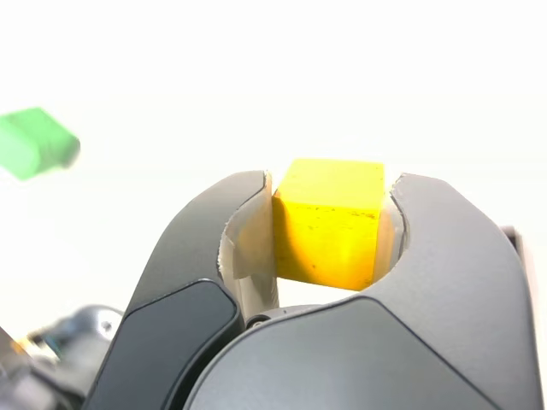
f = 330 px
The depth of pixel <416, 348> is 5.4cm.
A string stretched from pixel <292, 26> to pixel <153, 271> would measure 17.8cm.
Of pixel <206, 172> and pixel <153, 271>, the one sitting further away is pixel <206, 172>.
As far as I can tell, pixel <434, 275> is 6.6cm from the camera.
Pixel <80, 104> and pixel <206, 172> are 10.7cm apart.
Comparing pixel <80, 104> and pixel <292, 26>, the smaller distance from the camera belongs to pixel <292, 26>.
